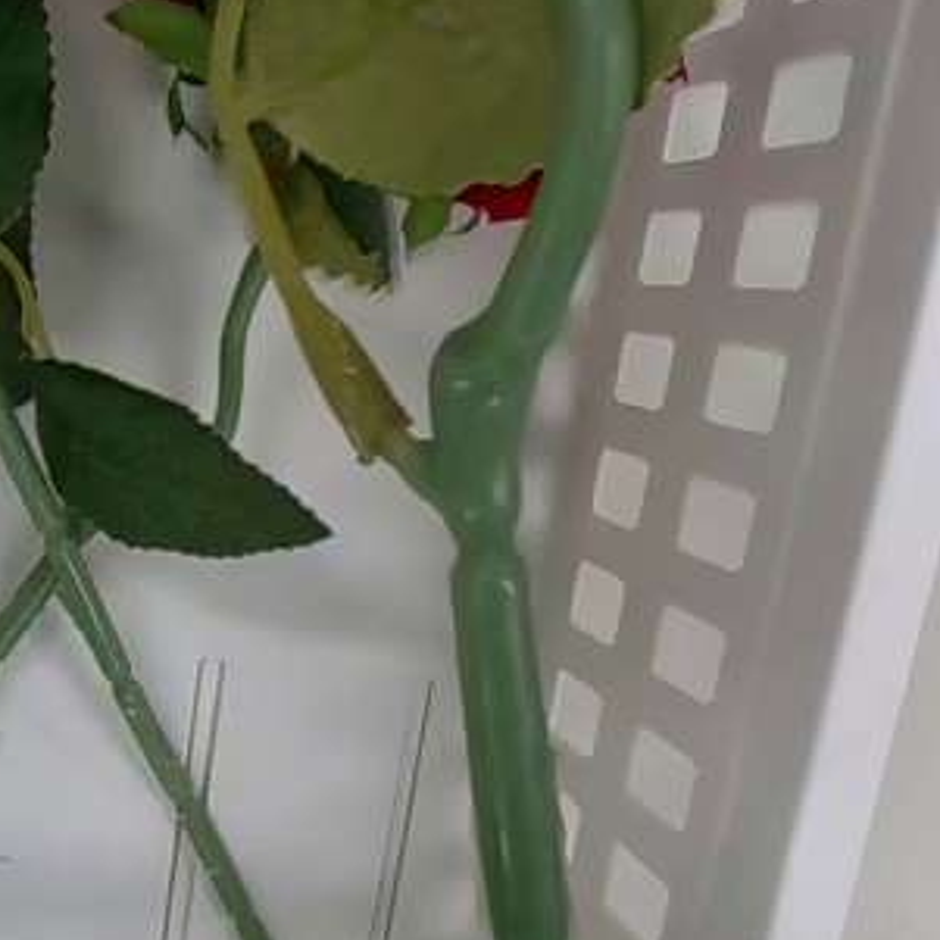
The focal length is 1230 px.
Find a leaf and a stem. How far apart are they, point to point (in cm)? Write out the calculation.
Leaf: pixel (138, 466), depth ≈ 20.4 cm
Stem: pixel (64, 573), depth ≈ 24.0 cm
Gap in the image plane ≈ 3.2 cm
Depth gap = 24.0 - 20.4 = 3.6 cm
Distance = √(gap in the image plane² + depth gap²) = √(3.2² + 3.6²) = 4.8 cm
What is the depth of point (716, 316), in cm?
23.3
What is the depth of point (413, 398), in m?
0.26
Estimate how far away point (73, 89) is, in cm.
22.6
